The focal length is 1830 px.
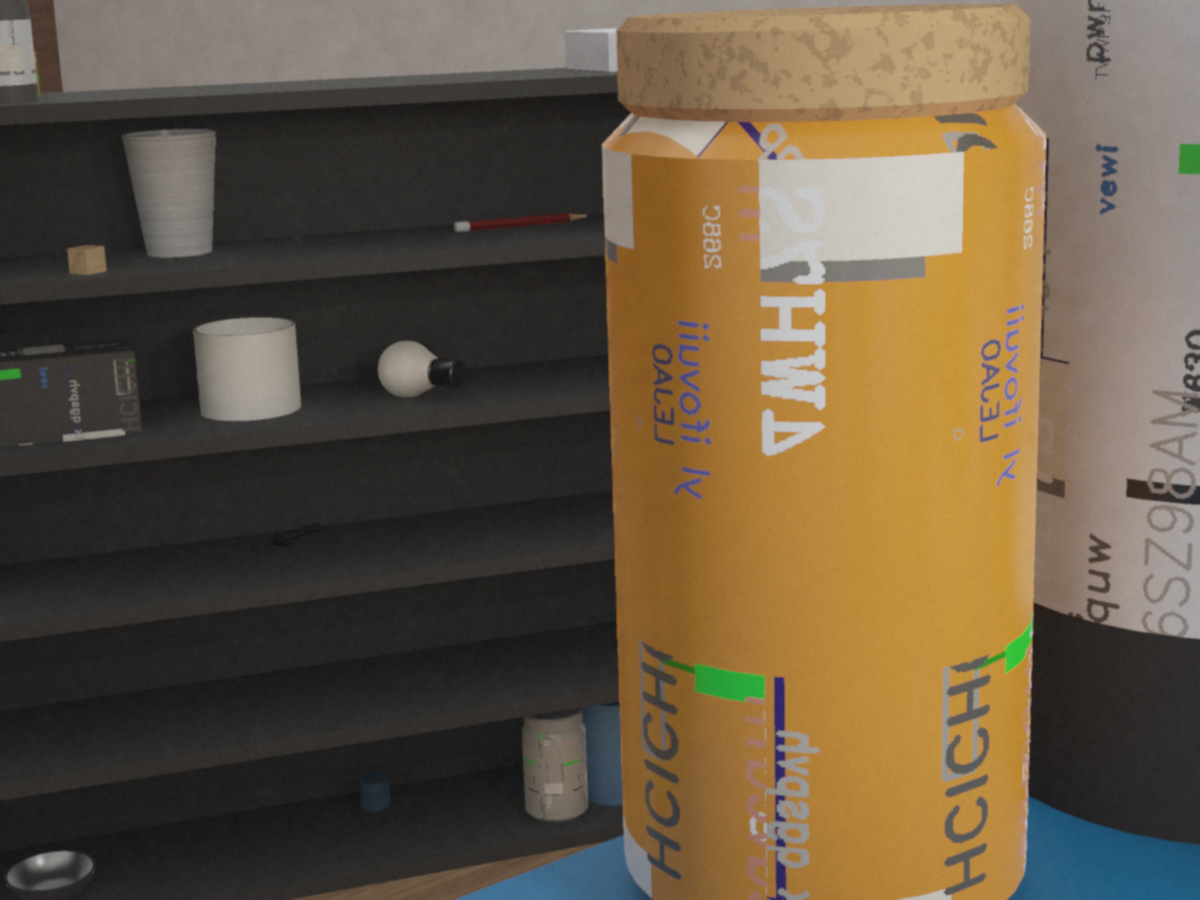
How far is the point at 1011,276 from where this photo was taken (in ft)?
0.91

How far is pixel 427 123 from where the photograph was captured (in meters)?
1.77

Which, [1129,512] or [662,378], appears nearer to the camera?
[662,378]

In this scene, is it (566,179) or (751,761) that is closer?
(751,761)

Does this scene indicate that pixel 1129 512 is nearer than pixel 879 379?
No

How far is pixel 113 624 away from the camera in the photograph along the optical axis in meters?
1.60

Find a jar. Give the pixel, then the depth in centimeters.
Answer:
(825, 448), 27.3 centimeters

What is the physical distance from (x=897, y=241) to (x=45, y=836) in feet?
5.58

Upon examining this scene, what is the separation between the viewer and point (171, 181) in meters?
1.61

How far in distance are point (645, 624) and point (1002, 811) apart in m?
0.07

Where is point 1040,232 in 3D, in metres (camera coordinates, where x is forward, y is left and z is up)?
(0.287, -0.069, 0.034)

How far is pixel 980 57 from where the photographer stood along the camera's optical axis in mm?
268

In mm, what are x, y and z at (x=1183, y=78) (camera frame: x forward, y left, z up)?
(306, -97, 62)

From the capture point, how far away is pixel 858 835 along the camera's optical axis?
288mm

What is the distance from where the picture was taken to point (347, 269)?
159.6 cm

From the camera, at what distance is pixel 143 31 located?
4.09m

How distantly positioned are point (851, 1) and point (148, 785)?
2.12m

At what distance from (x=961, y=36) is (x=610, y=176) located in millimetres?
58
